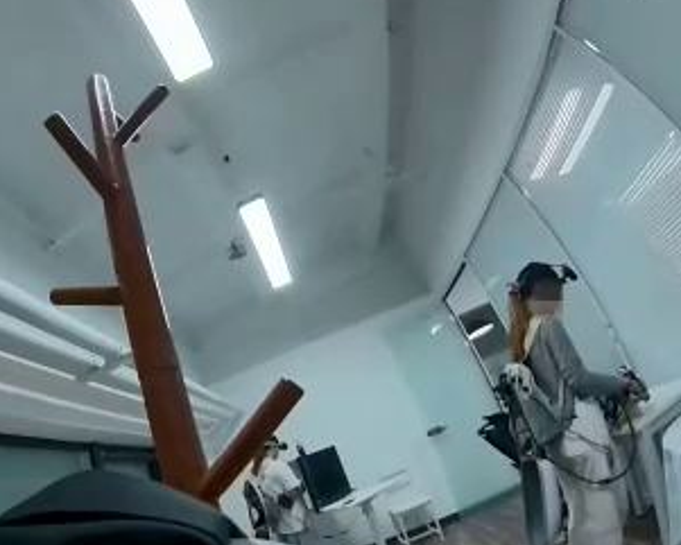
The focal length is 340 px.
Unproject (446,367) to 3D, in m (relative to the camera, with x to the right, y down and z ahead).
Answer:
(1.259, 1.030, 4.012)

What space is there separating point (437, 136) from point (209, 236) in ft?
7.248

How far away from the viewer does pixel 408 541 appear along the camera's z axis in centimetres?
287.7

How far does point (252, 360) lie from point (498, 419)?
2850 mm

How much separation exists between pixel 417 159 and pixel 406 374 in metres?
2.270

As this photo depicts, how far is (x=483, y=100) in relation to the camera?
253.4cm

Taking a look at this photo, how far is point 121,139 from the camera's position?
1.162 feet

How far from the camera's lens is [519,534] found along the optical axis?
234.0 centimetres

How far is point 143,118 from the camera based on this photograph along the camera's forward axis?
1.218 ft

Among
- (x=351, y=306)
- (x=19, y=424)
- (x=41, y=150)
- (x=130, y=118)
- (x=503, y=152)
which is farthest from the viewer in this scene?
(x=351, y=306)

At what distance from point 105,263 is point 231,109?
164.4cm

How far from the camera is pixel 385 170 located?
3.813 m

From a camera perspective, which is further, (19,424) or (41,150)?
(41,150)

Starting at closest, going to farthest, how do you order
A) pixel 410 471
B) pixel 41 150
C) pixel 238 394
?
pixel 41 150 < pixel 410 471 < pixel 238 394

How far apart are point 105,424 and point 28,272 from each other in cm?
120.6

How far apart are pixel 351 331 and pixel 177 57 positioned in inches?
134.75

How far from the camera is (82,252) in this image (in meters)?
2.320

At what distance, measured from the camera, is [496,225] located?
3016 mm

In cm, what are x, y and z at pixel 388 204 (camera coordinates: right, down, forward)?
(56.1, -79.4, 432.5)

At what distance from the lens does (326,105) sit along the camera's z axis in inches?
112.17

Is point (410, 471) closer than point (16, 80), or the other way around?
point (16, 80)

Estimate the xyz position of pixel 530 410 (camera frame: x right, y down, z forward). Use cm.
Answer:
(89.0, 55.4, 148.7)

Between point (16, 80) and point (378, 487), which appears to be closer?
point (16, 80)
